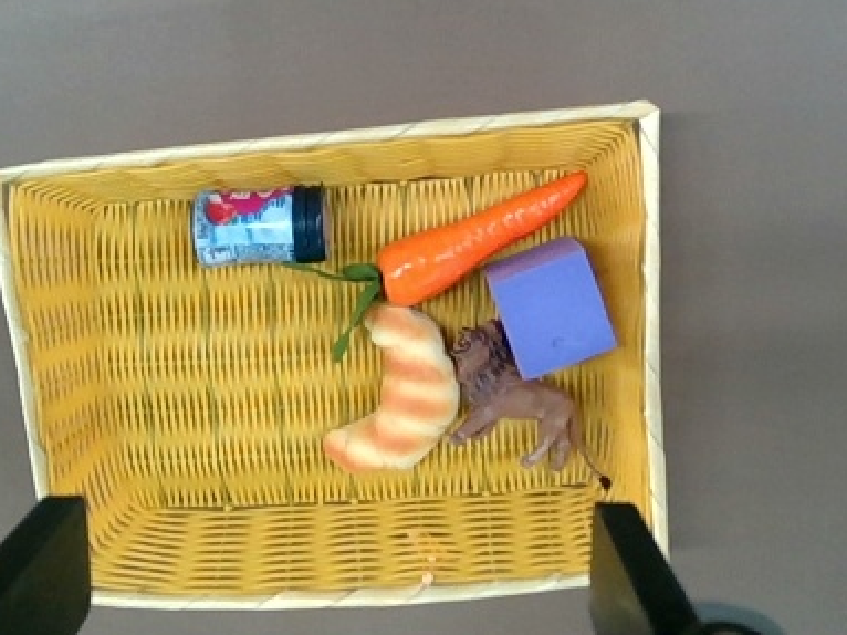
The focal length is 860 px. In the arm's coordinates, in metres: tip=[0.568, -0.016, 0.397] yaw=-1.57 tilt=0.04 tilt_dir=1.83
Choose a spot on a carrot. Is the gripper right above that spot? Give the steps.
Carrot: pixel (423, 262)
Where the gripper would land: (408, 225)
Gap right in the image ≈ 0.010 m
Gap up in the image ≈ -0.018 m
Image right, in the arm's axes = (cos(yaw), sin(yaw)) = (cos(-1.57), sin(-1.57)) = (0.001, -1.000)
Image up, in the arm's axes = (-sin(yaw), cos(yaw)) = (1.000, 0.001)
Move = gap right × image right + gap up × image up = 0.010 × (0.001, -1.000) + (-0.018) × (1.000, 0.001) = (-0.018, -0.010) m
New position = tip + move = (0.568, -0.016) + (-0.018, -0.010) = (0.550, -0.026) m
Distance to move = √((-0.018)² + (-0.010)²) = 0.021 m
Lined up (within 0.02 m)? 0.021 ≥ 0.02, so no
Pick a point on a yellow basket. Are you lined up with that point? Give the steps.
Yellow basket: pixel (186, 392)
Where the gripper would land: (408, 225)
Gap right in the image ≈ -0.150 m
Gap up in the image ≈ -0.113 m
Image right, in the arm's axes = (cos(yaw), sin(yaw)) = (cos(-1.57), sin(-1.57)) = (0.001, -1.000)
Image up, in the arm's axes = (-sin(yaw), cos(yaw)) = (1.000, 0.001)
Move = gap right × image right + gap up × image up = -0.150 × (0.001, -1.000) + (-0.113) × (1.000, 0.001) = (-0.113, 0.150) m
New position = tip + move = (0.568, -0.016) + (-0.113, 0.150) = (0.455, 0.134) m
Distance to move = √((-0.113)² + 0.150²) = 0.188 m
Lined up (within 0.02 m)? 0.188 ≥ 0.02, so no
